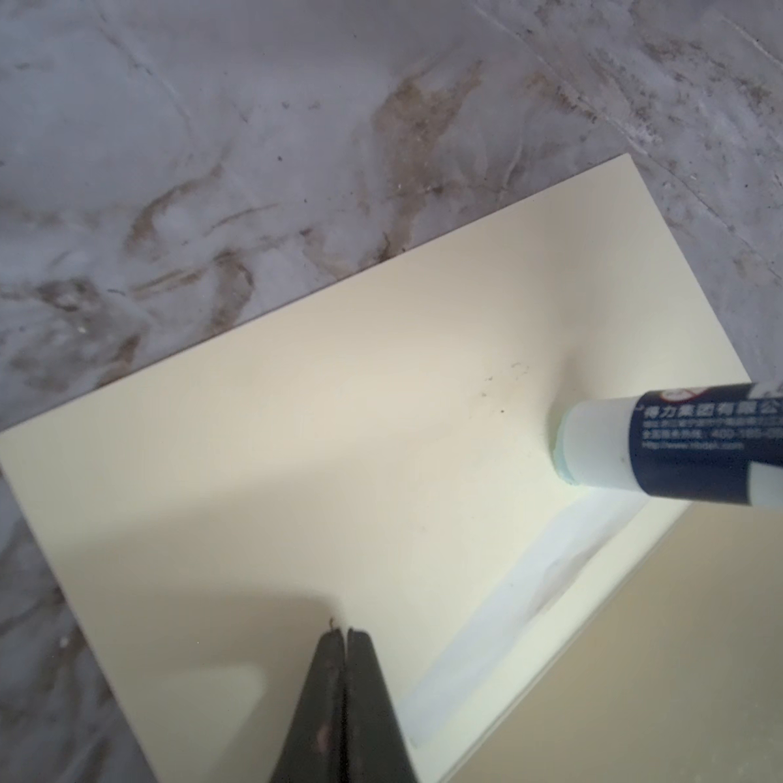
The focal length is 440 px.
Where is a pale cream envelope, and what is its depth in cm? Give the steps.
Location: (310, 474)
Edges: (310, 296), (471, 615)
Size in pixels = √((471 - 310)² + (615 - 296)²) = 357 px
Physical size ≈ 8.7 cm
Distance = focal length · physical size / size in pixels = 440 · 8.7 / 357 = 10.7 cm
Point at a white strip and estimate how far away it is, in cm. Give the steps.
Location: (598, 515)
Edges: (495, 589), (530, 621)
Size in pixels = √((530 - 495)² + (621 - 589)²) = 47 px
Physical size ≈ 1.3 cm
Distance = focal length · physical size / size in pixels = 440 · 1.3 / 47 = 12.2 cm
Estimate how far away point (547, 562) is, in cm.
12.2
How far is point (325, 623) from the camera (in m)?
0.099
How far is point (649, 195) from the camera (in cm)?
16.9
